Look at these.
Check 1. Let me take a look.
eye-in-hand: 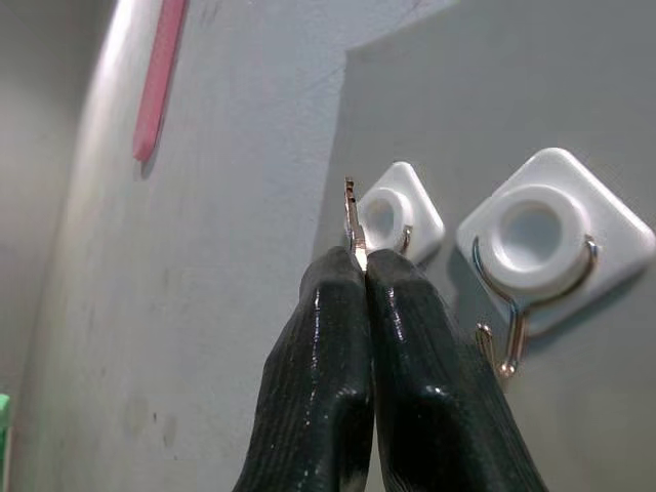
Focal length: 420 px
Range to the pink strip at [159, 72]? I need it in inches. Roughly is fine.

21

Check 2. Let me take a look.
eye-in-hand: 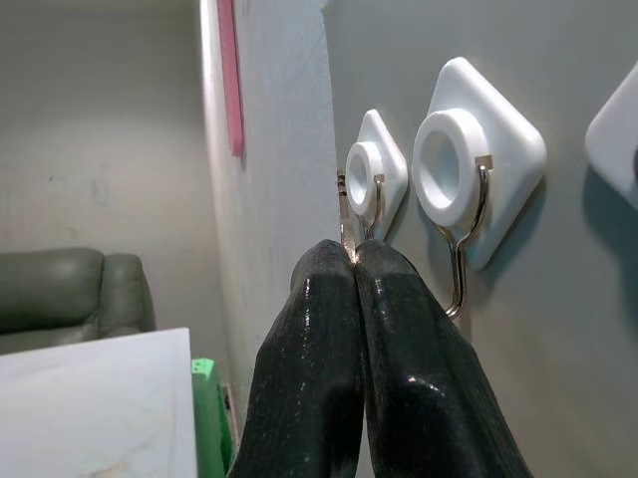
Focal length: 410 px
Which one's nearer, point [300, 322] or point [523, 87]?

point [300, 322]

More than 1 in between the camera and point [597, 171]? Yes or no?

Yes.

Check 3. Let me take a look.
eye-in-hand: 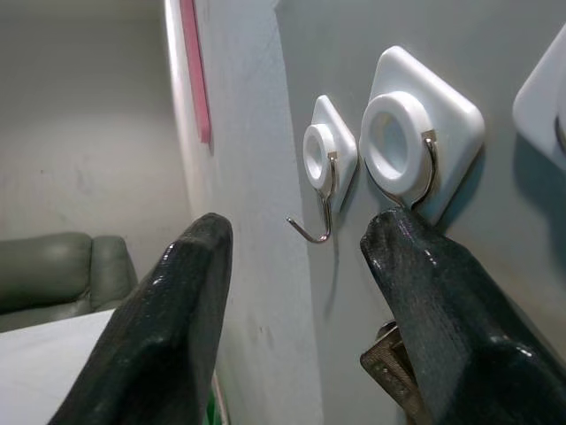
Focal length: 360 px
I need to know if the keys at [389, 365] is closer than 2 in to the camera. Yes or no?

No.

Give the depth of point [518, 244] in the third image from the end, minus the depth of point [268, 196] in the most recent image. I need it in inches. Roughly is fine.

-6

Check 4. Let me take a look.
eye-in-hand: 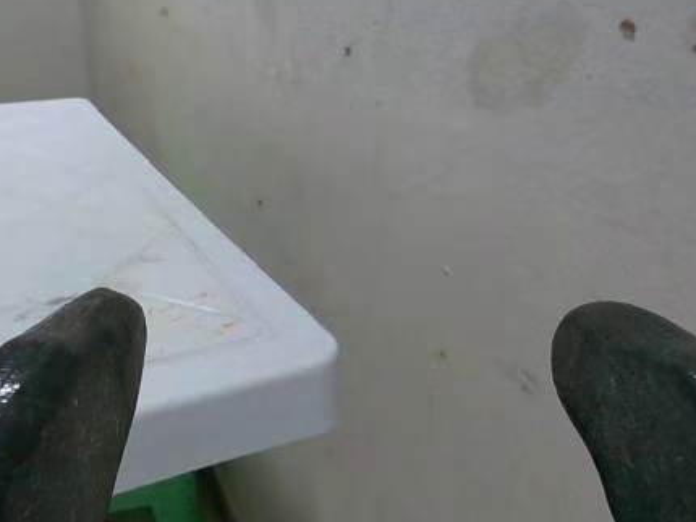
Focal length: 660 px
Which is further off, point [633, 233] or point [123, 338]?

point [633, 233]

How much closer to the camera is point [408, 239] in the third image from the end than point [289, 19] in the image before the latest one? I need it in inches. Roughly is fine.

2

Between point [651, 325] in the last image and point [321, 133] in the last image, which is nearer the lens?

point [651, 325] in the last image

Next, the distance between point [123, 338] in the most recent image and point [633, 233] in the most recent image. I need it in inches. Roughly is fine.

10

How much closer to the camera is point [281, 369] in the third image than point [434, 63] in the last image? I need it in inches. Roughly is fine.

3

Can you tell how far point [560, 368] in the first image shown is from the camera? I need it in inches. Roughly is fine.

4

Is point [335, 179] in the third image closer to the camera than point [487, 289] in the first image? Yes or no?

No.

